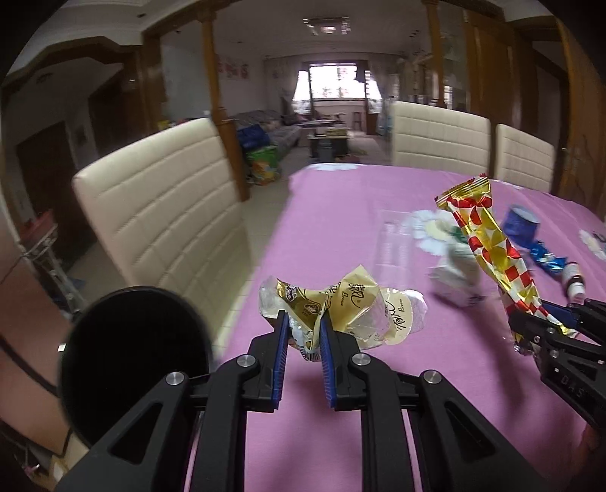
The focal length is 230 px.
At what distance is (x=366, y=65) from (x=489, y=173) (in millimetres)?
5551

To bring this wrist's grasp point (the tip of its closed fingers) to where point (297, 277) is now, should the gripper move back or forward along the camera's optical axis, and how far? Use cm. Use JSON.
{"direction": "forward", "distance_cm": 14.8}

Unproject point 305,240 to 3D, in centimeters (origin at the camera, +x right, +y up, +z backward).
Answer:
(0.3, 2.5, -34.0)

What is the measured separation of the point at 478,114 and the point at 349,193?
1.953 meters

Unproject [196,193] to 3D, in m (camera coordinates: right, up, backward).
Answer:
(-0.236, 0.142, -0.465)

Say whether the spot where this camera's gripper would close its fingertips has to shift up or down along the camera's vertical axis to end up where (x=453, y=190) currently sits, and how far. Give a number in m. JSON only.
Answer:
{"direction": "up", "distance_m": 0.109}

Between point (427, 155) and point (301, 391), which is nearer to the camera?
point (301, 391)

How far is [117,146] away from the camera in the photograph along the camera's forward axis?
221.6 cm

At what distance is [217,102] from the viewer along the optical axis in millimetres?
1749

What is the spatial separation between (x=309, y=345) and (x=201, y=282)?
1.433 feet

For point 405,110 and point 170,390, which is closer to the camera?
point 170,390

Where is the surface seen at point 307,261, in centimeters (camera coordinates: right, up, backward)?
(0.6, -0.5, -30.0)

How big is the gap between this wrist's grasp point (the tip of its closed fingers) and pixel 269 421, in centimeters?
9.9

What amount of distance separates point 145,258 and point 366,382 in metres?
0.389

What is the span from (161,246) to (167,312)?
0.163 metres

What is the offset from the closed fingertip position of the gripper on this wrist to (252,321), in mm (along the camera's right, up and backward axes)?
(-53, -32, -103)

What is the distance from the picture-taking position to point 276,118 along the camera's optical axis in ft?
15.481

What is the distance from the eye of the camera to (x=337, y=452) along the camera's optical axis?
124 mm

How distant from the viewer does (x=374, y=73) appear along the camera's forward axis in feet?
13.234

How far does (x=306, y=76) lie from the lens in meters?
4.493

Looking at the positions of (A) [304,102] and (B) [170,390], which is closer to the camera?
(B) [170,390]

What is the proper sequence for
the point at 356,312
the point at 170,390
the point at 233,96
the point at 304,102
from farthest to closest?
the point at 304,102 > the point at 233,96 > the point at 356,312 > the point at 170,390

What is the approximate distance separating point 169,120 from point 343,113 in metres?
4.425

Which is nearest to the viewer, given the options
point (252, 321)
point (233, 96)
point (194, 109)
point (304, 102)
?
point (252, 321)

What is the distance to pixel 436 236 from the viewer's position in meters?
0.320

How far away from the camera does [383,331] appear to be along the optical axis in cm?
13.0

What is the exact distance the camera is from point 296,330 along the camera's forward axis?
0.418ft
